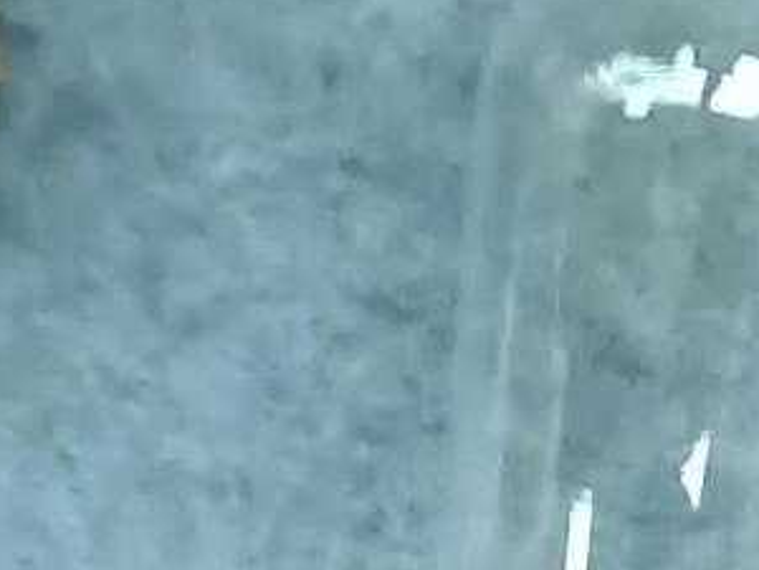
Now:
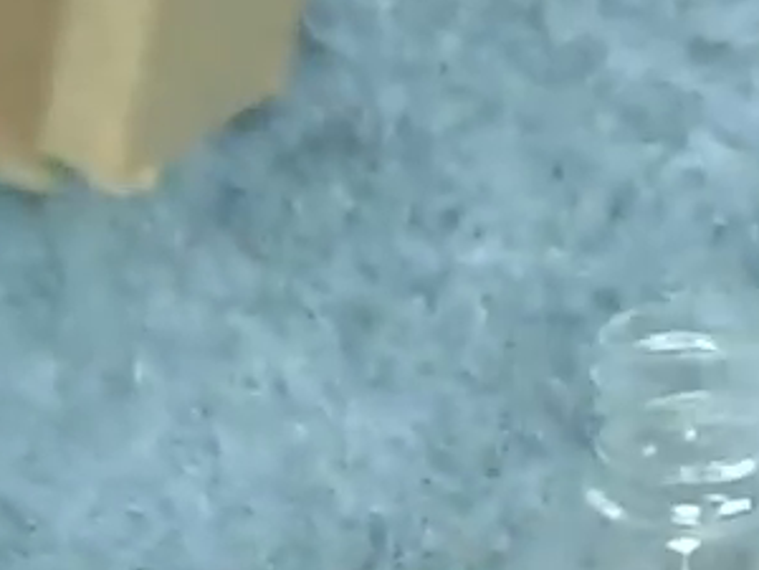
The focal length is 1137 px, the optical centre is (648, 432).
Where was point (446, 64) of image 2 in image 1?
[140, 12]
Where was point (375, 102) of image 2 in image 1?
[93, 70]
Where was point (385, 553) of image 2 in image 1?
[262, 511]
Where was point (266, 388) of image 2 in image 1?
[95, 382]
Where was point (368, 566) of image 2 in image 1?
[251, 531]
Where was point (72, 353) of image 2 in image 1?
out of view
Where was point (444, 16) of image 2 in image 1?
out of view
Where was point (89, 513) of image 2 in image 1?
out of view
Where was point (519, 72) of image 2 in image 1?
out of view
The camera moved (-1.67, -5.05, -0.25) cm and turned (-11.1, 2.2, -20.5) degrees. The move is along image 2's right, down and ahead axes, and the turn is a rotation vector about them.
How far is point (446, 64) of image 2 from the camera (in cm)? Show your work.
Match in image 1: (140, 12)
Lens distortion: small
Corrected for the turn = (140, 12) rotated by (11.1, -2.2, 20.5) degrees = (272, -455)
Shift in y = -455 - 64 = -519 px
Pixels from centre = -455 - 432 = -887 px
Depth = (focal length * move down - pixels from centre * move ahead) / shift = (1137 * (-5.05) - (-887) * (-0.25)) / (-519) = (-5741.85 - 221.75) / (-519) = -5963.6 / (-519) = 11.5 cm
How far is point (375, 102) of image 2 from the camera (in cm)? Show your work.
Match in image 1: (93, 70)
Lens distortion: small
Corrected for the turn = (93, 70) rotated by (11.1, -2.2, 20.5) degrees = (202, -407)
Shift in y = -407 - 102 = -509 px
Pixels from centre = -407 - 432 = -839 px
Depth = (focal length * move down - pixels from centre * move ahead) / shift = (1137 * (-5.05) - (-839) * (-0.25)) / (-509) = (-5741.85 - 209.75) / (-509) = -5951.6 / (-509) = 11.7 cm
